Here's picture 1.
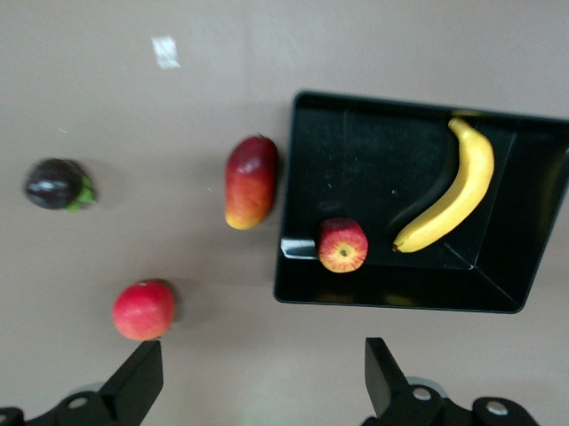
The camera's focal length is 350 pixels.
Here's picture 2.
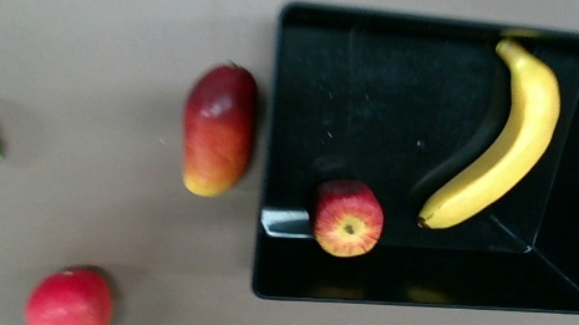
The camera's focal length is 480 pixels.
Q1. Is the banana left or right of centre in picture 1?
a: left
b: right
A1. b

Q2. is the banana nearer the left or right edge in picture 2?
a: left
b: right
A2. b

